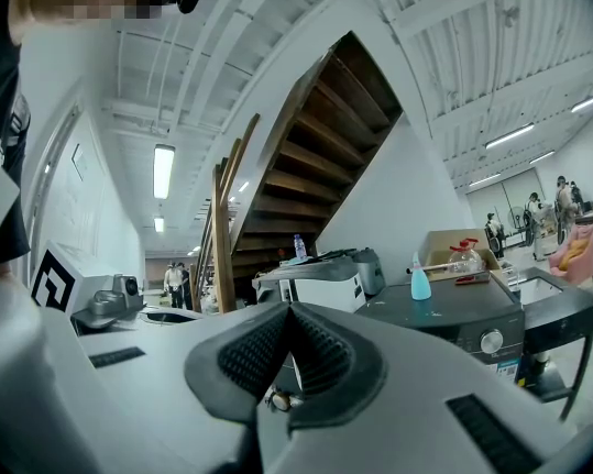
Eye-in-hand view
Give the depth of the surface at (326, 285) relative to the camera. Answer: 0.894m
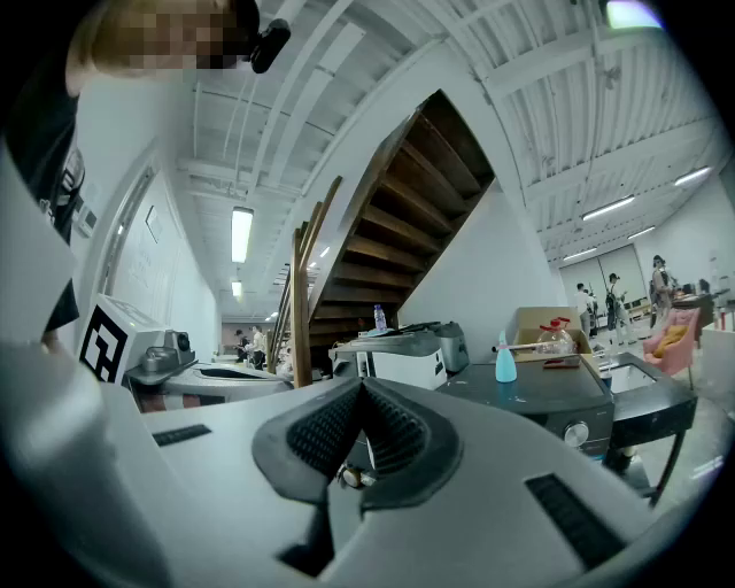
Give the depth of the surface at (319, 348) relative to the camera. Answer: 2.128m
